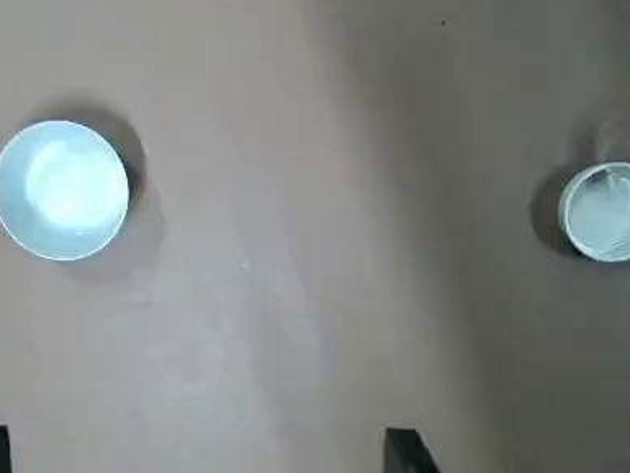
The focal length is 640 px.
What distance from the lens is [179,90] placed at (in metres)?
0.55

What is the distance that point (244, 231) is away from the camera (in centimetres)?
57.5

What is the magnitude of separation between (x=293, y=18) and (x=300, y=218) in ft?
0.57

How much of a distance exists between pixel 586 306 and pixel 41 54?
1.761ft

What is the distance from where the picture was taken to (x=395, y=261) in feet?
1.91

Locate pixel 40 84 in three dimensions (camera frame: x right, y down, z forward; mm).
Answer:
(-249, -138, 548)

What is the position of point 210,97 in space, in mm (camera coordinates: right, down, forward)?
(-93, -124, 557)

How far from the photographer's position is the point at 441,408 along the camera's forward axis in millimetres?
603

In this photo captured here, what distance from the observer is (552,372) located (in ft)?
1.98

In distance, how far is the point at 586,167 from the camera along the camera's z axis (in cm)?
57.7

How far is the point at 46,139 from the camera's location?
0.54 m

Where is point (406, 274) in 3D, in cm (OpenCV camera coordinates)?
(8.0, 3.4, 58.5)

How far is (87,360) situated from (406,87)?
0.39m

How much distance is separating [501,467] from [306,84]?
0.39 meters

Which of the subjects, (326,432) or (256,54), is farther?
(326,432)

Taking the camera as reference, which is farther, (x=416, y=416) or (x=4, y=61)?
(x=416, y=416)

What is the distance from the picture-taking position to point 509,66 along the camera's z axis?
0.56m

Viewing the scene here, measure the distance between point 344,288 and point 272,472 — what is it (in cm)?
19.1

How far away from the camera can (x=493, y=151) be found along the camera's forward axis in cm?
57.3

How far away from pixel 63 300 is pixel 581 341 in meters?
0.48
